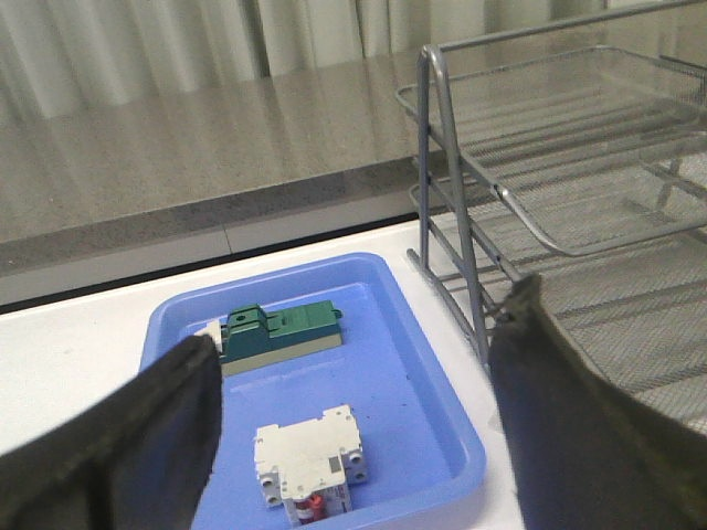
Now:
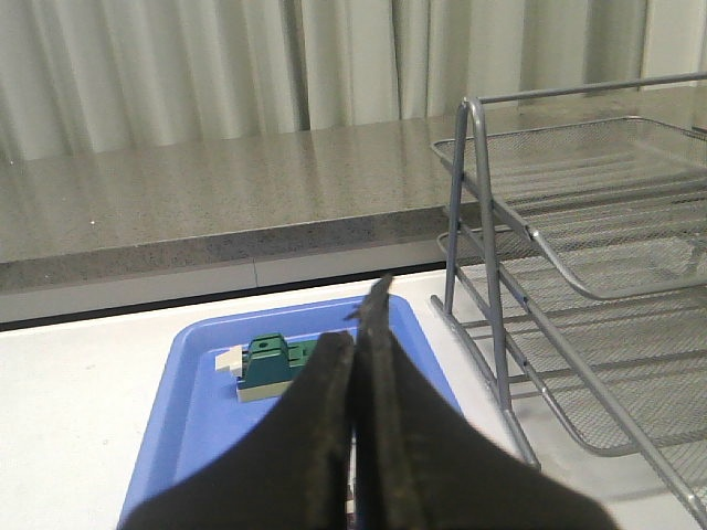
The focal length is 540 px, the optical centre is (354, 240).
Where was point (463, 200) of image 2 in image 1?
[432, 149]
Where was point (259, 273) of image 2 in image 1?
[231, 239]
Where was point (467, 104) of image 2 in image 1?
[428, 54]
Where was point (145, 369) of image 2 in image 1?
[124, 349]
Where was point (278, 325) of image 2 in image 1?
[257, 292]
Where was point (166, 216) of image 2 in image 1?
[127, 187]
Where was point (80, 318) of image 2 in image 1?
[52, 300]
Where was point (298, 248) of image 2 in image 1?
[269, 211]
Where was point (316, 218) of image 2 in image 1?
[284, 178]
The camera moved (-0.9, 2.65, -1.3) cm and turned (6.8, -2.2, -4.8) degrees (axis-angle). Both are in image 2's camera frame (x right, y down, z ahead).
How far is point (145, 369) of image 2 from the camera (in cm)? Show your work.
Same point in image 1: (124, 349)
Lens distortion: small
Corrected for the turn = (124, 349) rotated by (-6.8, 2.2, 4.8) degrees = (131, 396)
Shift in y = 396 - 369 = 27 px
Pixels from centre = 396 - 240 = 156 px
Depth = (focal length × move down - pixels from centre × move ahead) / shift = (540 × 2.65 - 156 × (-1.3)) / 27 = (1431 - (-202.8)) / 27 = 1633.8 / 27 = 60.5 cm
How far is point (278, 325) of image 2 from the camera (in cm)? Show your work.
Same point in image 1: (257, 292)
Lens distortion: small
Corrected for the turn = (257, 292) rotated by (-6.8, 2.2, 4.8) degrees = (270, 350)
Shift in y = 350 - 325 = 25 px
Pixels from centre = 350 - 240 = 110 px
Depth = (focal length × move down - pixels from centre × move ahead) / shift = (540 × 2.65 - 110 × (-1.3)) / 25 = (1431 - (-143)) / 25 = 1574 / 25 = 63.0 cm
